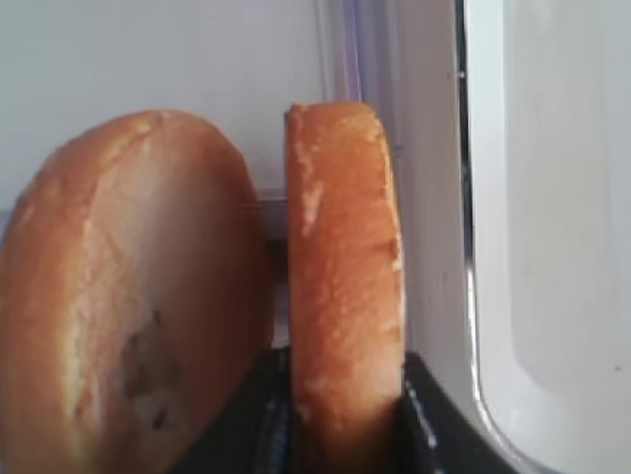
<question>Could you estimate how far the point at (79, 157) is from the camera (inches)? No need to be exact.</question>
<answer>5 in or so.</answer>
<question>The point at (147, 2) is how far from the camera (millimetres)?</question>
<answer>Roughly 186 mm.</answer>
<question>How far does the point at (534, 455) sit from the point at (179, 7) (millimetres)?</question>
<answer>~148 mm</answer>
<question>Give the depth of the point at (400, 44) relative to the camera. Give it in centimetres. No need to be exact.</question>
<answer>Approximately 17 cm.</answer>
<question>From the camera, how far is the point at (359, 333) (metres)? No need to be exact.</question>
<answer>It's roughly 0.09 m from the lens.</answer>
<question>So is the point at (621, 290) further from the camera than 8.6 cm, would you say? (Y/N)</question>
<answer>Y</answer>
